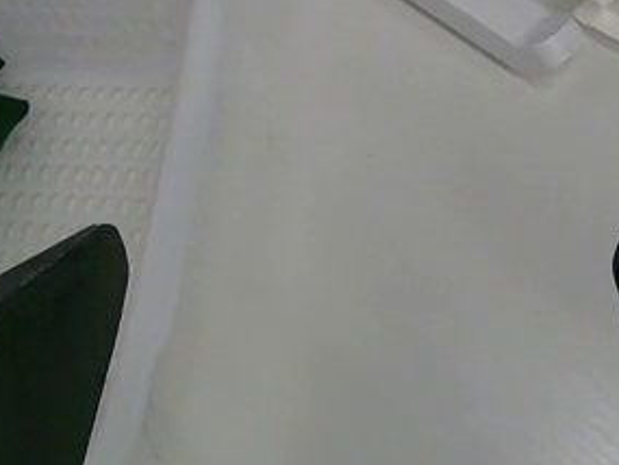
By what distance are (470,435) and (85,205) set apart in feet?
0.72

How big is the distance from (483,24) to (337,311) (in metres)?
0.16

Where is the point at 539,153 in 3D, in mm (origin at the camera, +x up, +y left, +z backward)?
(39, -113, -406)

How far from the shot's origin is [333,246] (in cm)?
41.0

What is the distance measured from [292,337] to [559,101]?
175mm

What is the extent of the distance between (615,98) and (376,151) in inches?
4.83

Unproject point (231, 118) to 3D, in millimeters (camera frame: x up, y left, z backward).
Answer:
(60, 40, -445)

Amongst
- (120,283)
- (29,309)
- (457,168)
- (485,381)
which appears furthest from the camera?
(457,168)

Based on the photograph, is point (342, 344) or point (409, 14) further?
point (409, 14)

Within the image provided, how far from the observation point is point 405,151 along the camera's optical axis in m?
0.42

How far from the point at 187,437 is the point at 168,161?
0.449 ft

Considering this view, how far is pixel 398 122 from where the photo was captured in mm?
426

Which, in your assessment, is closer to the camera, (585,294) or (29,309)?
(29,309)

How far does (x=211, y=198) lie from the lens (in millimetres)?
432

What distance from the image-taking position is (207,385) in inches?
15.75

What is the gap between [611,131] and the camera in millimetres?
402

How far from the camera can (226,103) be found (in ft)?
1.47

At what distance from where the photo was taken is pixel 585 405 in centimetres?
36.4

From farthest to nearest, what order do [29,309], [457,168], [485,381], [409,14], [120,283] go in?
1. [409,14]
2. [457,168]
3. [485,381]
4. [120,283]
5. [29,309]

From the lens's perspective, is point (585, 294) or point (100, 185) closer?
point (585, 294)

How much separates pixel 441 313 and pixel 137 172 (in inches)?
6.71

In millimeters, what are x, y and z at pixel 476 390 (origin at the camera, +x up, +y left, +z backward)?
(-69, -74, -375)

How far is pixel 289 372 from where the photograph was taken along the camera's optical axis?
0.39 m
